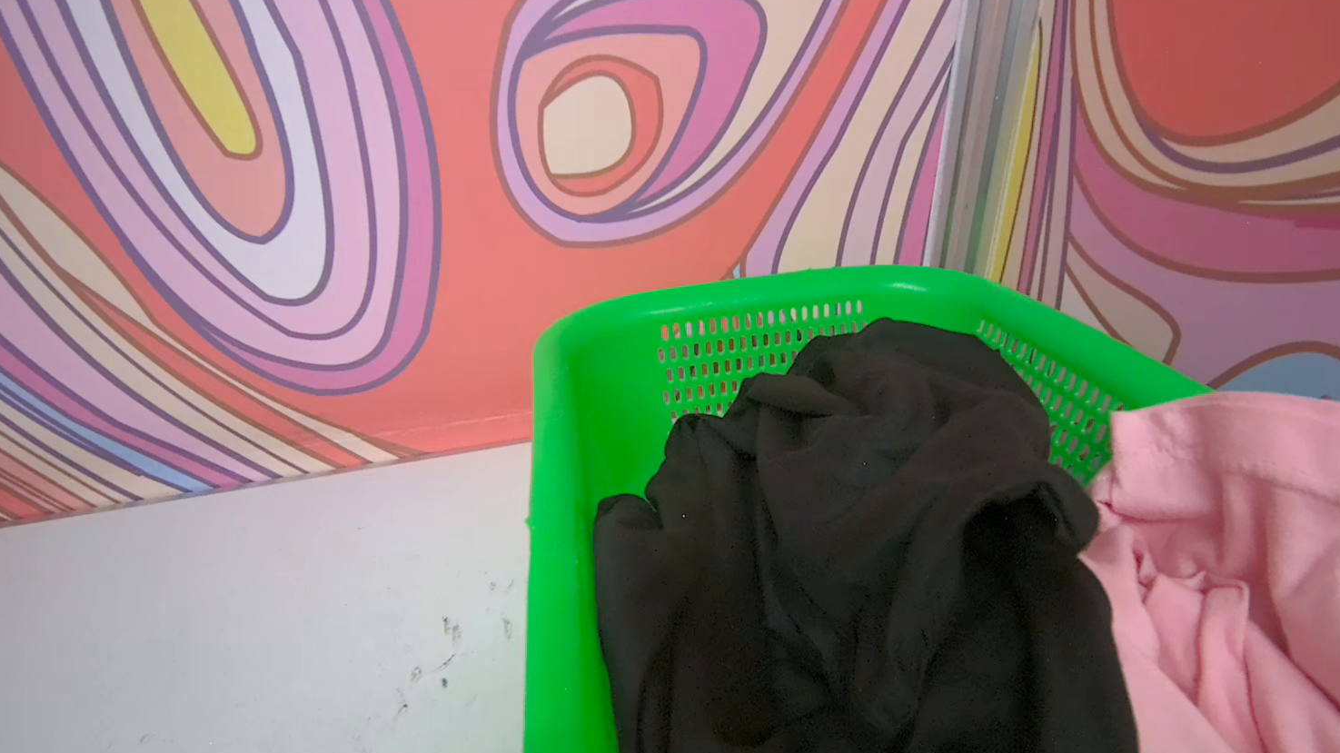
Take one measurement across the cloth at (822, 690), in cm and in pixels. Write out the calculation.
Physical span ≈ 12.3 cm
Edges: (617, 725), (1112, 641)
Span in the image = √((1112 - 617)² + (725 - 641)²) = 502 px
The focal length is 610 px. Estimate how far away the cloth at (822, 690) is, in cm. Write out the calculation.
Distance from the camera = focal length × physical span / span in the image = 610 × 12.3 / 502 = 14.9 cm
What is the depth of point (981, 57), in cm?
39.7
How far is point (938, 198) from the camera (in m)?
0.454
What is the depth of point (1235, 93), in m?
0.271
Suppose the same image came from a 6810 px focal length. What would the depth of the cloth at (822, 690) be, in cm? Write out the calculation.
Distance from the camera = focal length × physical span / span in the image = 6810 × 12.3 / 502 = 166.9 cm
